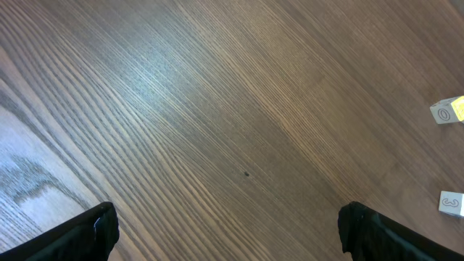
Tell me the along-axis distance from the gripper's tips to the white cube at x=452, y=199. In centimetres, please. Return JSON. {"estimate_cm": 18.6}
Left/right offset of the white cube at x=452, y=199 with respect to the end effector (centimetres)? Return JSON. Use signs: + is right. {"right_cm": 31.3}
